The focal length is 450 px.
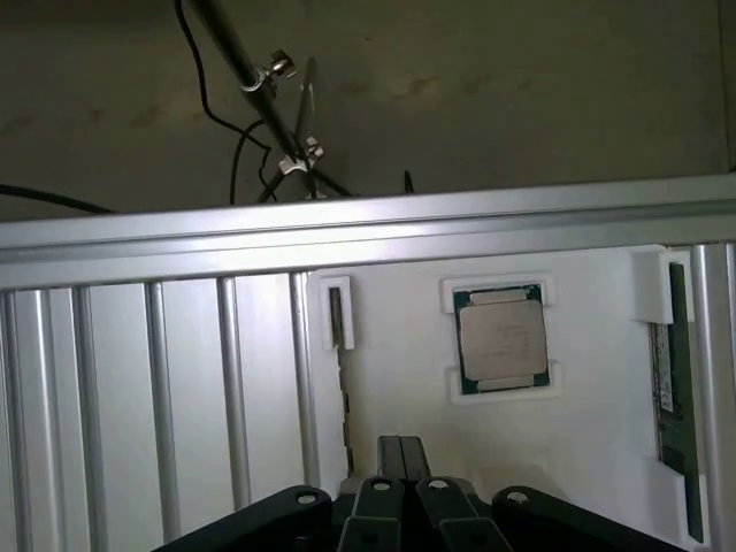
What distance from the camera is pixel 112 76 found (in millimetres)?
1106

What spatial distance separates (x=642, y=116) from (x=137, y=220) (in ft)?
4.104

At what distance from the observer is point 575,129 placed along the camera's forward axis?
1.115 meters

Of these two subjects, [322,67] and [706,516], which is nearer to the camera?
[706,516]

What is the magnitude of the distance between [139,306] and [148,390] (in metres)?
0.047

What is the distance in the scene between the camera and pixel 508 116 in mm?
1114

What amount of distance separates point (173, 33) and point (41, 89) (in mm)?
350

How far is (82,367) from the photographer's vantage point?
247mm

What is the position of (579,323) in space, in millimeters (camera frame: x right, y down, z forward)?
(113, 23, 240)

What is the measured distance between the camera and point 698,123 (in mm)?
1118

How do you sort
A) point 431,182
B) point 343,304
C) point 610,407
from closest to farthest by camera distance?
point 343,304 → point 610,407 → point 431,182

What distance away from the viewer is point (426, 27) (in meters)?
1.122

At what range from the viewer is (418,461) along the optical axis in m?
0.130

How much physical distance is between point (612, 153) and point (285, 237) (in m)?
1.121

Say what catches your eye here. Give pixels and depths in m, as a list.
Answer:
- loose CPU chip (500,337): 0.226 m
- aluminium rail (345,231): 0.249 m
- ram (666,392): 0.228 m
- white tray (403,380): 0.238 m

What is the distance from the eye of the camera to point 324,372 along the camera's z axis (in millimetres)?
241

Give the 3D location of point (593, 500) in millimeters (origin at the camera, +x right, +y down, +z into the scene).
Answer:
(121, 117, 239)

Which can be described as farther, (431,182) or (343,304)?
(431,182)
